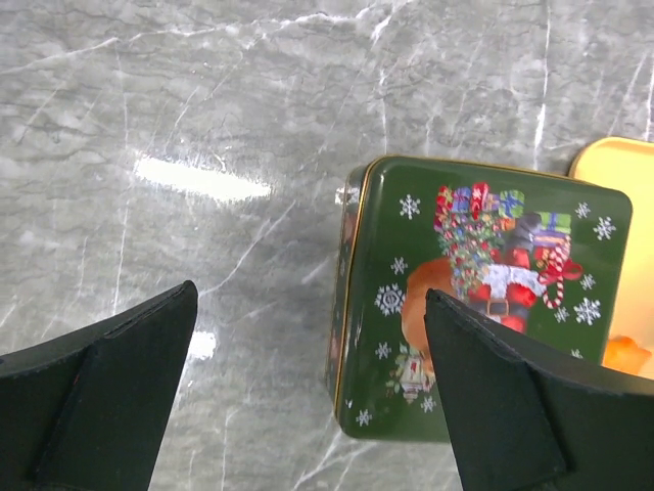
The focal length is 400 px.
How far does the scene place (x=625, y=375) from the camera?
73 millimetres

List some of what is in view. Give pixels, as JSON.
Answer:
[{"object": "tin", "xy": [479, 307]}]

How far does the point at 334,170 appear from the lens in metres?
0.281

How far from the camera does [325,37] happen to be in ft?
0.891

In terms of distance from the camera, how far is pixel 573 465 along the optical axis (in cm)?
6.4

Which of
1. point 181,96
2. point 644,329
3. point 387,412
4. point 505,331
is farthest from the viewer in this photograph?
point 644,329

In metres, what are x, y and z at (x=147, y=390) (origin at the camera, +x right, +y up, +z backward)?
(-0.049, -0.039, -0.110)

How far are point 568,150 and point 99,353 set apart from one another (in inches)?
13.54

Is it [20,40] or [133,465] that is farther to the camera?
[20,40]

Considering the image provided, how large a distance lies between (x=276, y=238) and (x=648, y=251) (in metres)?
0.308

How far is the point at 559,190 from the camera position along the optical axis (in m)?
0.234

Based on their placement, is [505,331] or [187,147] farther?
[187,147]

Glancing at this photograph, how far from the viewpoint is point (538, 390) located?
7.1 centimetres

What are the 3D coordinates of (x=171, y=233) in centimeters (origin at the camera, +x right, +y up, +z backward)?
(-10.3, 1.0, -26.5)

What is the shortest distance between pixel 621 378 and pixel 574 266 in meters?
0.202

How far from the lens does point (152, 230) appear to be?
263mm

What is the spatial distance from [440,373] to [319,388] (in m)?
0.181

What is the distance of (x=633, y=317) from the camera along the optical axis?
0.334 meters
